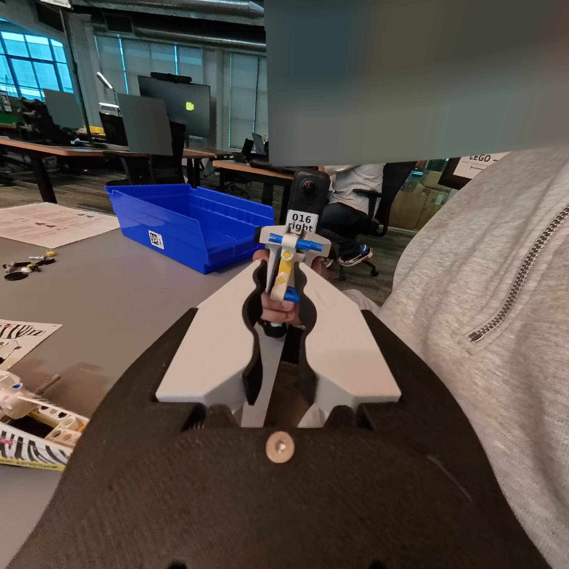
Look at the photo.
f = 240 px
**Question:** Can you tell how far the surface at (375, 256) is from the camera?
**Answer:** Around 2.746 meters.

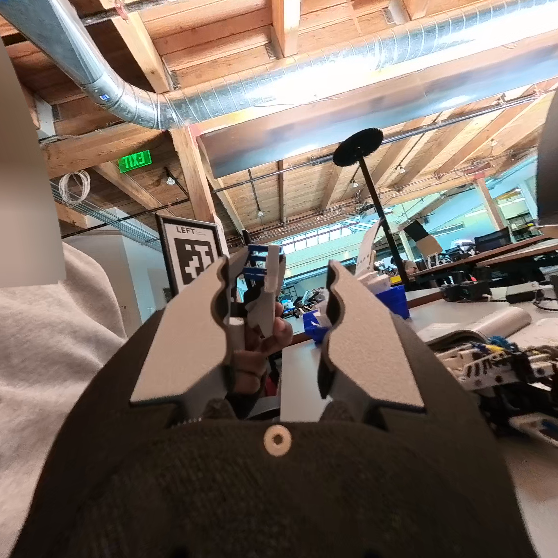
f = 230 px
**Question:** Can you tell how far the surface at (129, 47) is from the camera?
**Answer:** Around 1.751 meters.

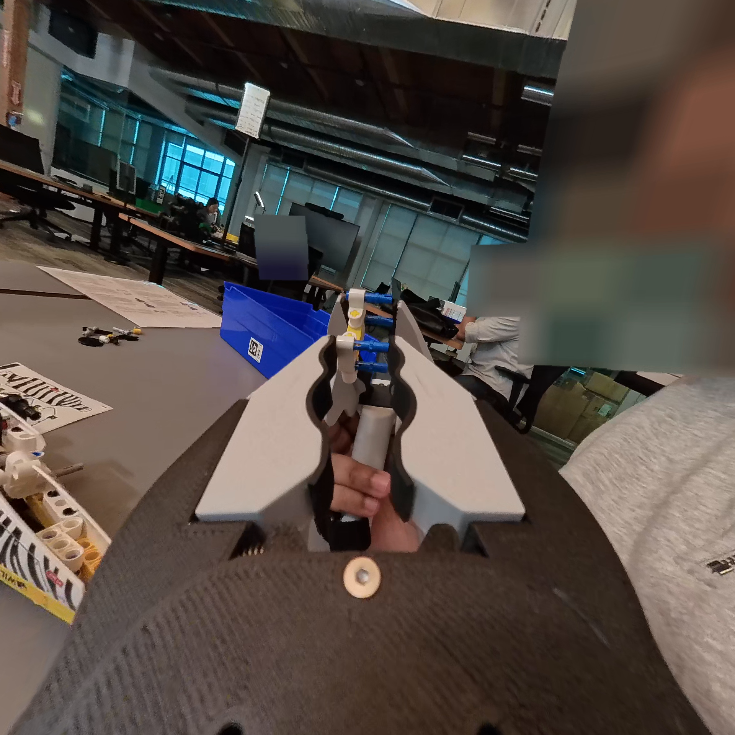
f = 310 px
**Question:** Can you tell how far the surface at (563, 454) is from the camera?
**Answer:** Around 3.377 meters.

